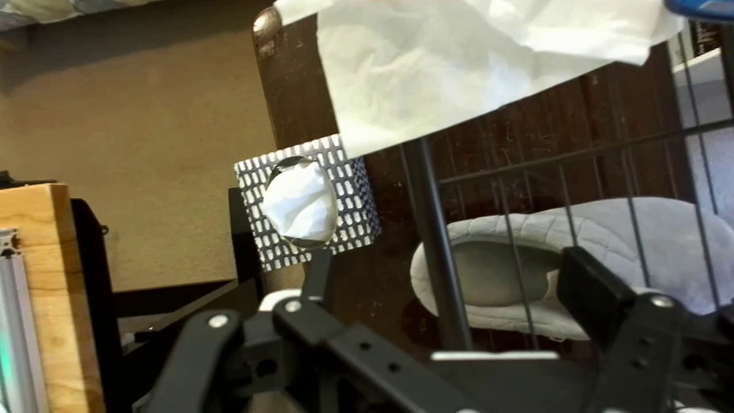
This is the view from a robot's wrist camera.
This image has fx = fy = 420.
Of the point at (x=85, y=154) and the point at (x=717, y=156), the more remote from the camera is the point at (x=85, y=154).
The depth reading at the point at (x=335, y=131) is 21 inches.
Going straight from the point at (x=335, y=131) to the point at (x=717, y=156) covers 17 inches.
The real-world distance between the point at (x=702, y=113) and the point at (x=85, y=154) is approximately 63 inches.
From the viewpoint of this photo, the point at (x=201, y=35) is 52 inches away.
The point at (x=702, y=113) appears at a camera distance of 19 inches.
